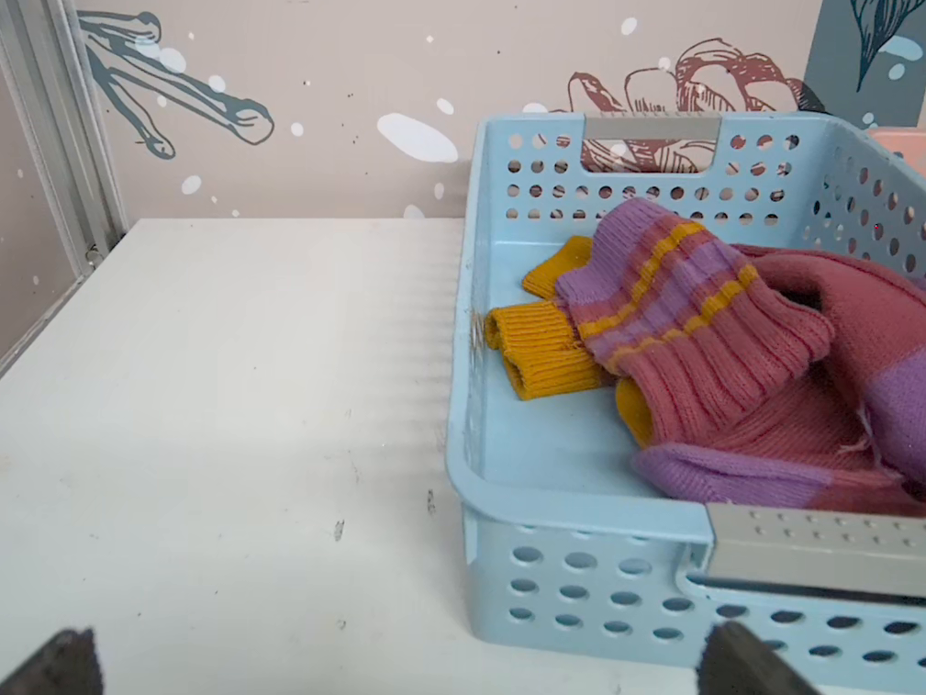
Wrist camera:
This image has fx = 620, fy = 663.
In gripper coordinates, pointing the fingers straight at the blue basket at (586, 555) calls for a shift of 2.2 inches to the right and 2.0 inches down.
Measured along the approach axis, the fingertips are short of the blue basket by 2.5 inches.
